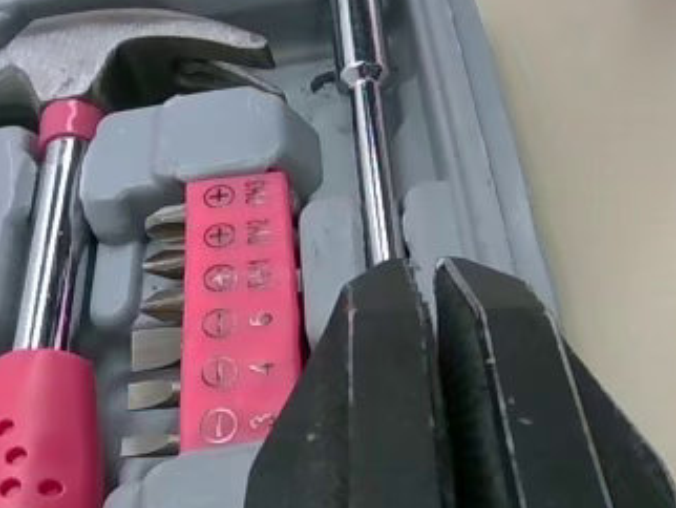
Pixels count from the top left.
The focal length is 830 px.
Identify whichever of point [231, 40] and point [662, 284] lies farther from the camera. point [231, 40]
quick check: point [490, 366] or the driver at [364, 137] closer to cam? point [490, 366]
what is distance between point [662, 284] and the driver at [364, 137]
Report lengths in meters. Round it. roughly 0.05 m
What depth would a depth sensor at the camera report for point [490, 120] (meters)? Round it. roughly 0.14 m
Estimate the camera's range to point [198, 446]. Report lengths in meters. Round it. roughly 0.11 m
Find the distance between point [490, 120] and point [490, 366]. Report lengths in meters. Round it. roughly 0.08 m
